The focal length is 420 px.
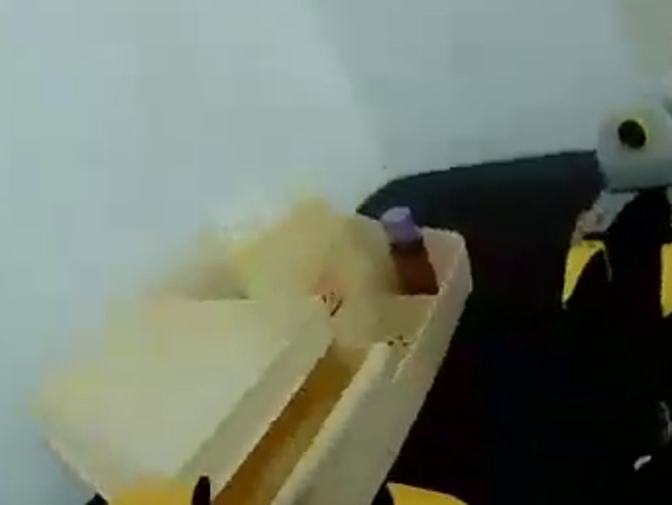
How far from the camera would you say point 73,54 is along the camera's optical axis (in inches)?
13.67

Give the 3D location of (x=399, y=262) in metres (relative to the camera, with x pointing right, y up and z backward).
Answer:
(0.057, -0.008, -0.372)

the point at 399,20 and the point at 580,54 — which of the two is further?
the point at 399,20

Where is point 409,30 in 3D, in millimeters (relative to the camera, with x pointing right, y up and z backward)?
(137, 398, -662)

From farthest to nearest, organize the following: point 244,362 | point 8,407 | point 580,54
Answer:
point 580,54, point 8,407, point 244,362

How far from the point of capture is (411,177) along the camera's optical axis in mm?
804

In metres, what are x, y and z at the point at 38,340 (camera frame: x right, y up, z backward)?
(-0.269, -0.075, -0.301)

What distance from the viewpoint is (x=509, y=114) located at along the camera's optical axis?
0.660 metres

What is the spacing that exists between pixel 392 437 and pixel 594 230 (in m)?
0.197

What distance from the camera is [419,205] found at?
0.662 metres

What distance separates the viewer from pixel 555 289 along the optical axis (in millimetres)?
354

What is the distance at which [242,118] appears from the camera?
546 millimetres

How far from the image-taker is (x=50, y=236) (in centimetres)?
32.3

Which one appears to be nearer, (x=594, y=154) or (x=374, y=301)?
(x=374, y=301)

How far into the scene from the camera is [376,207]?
2.382 ft

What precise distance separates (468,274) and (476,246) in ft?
0.313

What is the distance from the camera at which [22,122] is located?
0.989 ft

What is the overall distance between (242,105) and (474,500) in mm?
536

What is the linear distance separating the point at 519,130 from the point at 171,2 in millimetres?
588

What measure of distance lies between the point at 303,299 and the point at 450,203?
0.466 metres

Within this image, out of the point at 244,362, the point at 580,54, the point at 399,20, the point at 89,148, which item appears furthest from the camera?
the point at 399,20

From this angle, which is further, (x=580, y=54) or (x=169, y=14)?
(x=580, y=54)

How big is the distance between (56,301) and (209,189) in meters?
0.234
